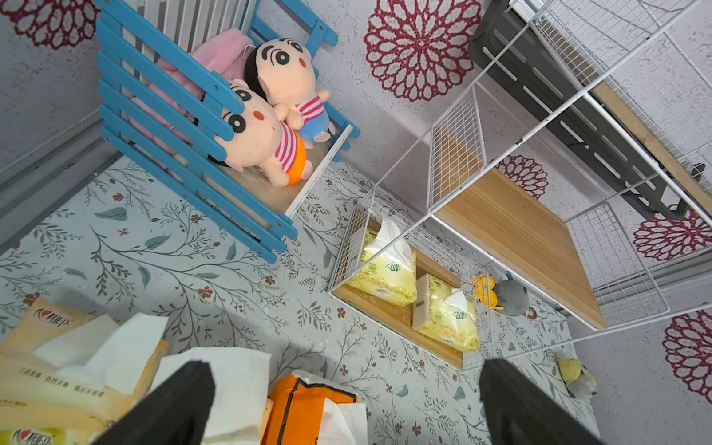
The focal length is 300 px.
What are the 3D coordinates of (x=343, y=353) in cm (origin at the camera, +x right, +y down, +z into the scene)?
(-1.9, 18.3, 45.6)

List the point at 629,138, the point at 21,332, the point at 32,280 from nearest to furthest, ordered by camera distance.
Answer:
the point at 629,138, the point at 21,332, the point at 32,280

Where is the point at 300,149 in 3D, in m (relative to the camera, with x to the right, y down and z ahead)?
(-0.090, -0.110, 0.468)

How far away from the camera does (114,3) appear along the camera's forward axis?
277 mm

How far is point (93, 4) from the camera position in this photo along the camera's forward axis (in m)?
0.360

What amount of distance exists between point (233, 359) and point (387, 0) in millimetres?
555

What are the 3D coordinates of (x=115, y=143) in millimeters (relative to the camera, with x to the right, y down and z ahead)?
(-332, -103, 404)

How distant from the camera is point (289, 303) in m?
0.447

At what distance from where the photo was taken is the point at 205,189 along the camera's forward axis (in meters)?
0.406

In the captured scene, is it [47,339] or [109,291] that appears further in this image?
[109,291]

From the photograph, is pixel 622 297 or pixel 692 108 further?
pixel 622 297

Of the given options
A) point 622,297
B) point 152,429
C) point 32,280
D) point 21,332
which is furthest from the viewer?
point 622,297

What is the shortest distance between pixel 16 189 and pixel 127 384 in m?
0.291

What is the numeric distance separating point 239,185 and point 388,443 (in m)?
0.390

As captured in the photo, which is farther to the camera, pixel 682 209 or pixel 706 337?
pixel 706 337

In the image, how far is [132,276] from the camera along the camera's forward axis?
14.04 inches

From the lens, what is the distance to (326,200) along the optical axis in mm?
596

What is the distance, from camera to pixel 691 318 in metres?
0.731

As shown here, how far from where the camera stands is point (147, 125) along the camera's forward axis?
1.204 ft

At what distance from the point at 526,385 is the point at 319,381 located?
0.316 meters

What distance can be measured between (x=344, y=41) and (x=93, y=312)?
0.545m

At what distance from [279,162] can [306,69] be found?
0.147 m

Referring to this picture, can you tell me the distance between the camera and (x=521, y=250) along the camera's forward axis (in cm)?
38.0
